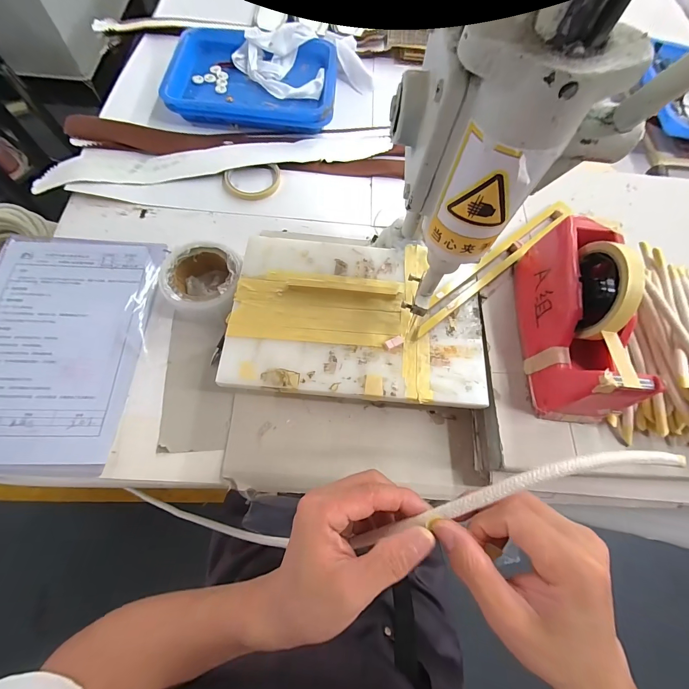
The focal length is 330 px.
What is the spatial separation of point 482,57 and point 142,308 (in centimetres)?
44.3

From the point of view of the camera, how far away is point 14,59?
1210 millimetres

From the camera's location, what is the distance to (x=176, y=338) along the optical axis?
43.1 centimetres

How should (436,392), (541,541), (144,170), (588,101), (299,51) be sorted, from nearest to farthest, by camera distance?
(588,101), (541,541), (436,392), (144,170), (299,51)

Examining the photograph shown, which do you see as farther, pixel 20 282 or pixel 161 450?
pixel 20 282

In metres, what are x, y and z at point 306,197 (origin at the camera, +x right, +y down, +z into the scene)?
(-0.061, -0.237, 0.536)

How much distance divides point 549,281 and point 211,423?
0.413 metres

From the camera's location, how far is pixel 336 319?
395mm

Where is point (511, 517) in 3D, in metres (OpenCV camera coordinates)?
(0.103, 0.107, 0.205)

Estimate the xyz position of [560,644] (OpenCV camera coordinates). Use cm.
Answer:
(12.2, 16.9, 18.7)

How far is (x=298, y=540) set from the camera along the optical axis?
22.5cm

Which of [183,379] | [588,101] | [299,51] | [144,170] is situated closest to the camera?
[588,101]

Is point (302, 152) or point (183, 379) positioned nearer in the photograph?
point (183, 379)

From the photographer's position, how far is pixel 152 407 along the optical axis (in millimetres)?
396

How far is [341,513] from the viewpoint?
0.225 metres

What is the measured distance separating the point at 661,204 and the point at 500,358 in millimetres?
390

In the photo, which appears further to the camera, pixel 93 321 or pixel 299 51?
pixel 299 51

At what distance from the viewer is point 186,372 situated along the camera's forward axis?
41.6cm

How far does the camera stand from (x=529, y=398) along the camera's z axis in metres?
0.369

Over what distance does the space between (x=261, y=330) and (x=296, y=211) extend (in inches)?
9.63

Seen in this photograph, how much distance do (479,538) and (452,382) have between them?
0.580ft

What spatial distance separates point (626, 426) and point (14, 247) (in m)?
0.784

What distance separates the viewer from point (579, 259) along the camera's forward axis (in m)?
0.337
